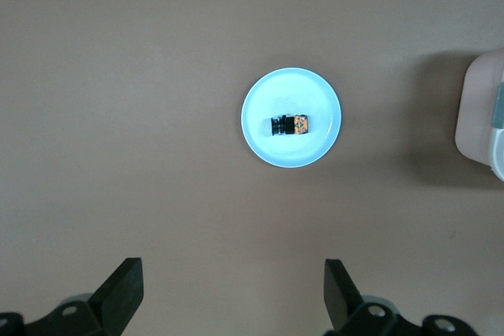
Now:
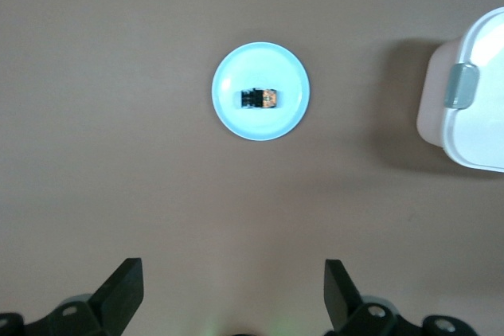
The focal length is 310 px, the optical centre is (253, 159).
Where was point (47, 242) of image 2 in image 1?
[83, 279]
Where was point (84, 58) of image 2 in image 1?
[110, 95]
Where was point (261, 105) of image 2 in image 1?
[293, 132]
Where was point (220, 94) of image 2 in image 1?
[249, 122]
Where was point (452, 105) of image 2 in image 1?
[501, 125]
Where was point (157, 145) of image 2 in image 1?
[187, 177]
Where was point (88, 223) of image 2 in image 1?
[123, 258]
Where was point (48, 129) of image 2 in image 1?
[79, 167]
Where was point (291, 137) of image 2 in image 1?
[324, 161]
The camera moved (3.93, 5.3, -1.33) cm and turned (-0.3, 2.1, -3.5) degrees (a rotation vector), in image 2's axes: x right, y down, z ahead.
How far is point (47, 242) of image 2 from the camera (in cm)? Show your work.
Same point in image 1: (83, 279)
Lens distortion: small
Without the rotation = (83, 279) rotated by (0.3, -2.1, 3.5) degrees = (61, 269)
Parallax in y = 269 − 242 = 27 px
Pixels from centre = 269 − 159 = 110 px
Depth = (focal length × move down − pixels from centre × move ahead) / parallax = (310 × 5.3 − 110 × (-1.33)) / 27 = (1643 − (-146.3)) / 27 = 1789.3 / 27 = 66.3 cm
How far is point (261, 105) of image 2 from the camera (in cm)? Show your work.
Same point in image 1: (293, 132)
Lens distortion: small
Without the rotation = (293, 132) rotated by (0.3, -2.1, 3.5) degrees = (283, 133)
Parallax in y = 133 − 105 = 28 px
Pixels from centre = 133 − 159 = -26 px
Depth = (focal length × move down − pixels from centre × move ahead) / parallax = (310 × 5.3 − (-26) × (-1.33)) / 28 = (1643 − 34.58) / 28 = 1608.42 / 28 = 57.4 cm
